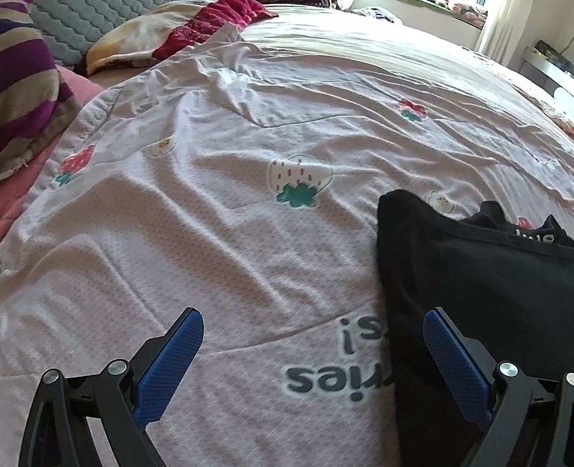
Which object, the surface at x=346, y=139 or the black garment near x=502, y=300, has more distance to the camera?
The surface at x=346, y=139
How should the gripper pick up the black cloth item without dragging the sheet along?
Pinch a raised fold of the black cloth gently and lift it straight up, keeping the fingertips clear of the sheet.
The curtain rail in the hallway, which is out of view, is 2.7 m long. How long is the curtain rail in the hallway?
The curtain rail in the hallway is 2.7 m long.
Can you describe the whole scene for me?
A bed is covered with a wrinkled, pale sheet printed with scattered red, green and dark designs. A black cloth item lies on the right, and more fabrics, including a dark red one and a purple striped one, are bunched up toward the back and left. Gripper fingers with blue pads reach in from the bottom of the picture.
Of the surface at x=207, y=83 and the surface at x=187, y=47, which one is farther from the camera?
The surface at x=187, y=47
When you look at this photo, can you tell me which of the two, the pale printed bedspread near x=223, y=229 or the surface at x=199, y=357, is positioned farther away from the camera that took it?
The pale printed bedspread near x=223, y=229
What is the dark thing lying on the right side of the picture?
It is a piece of black cloth that looks like a garment.
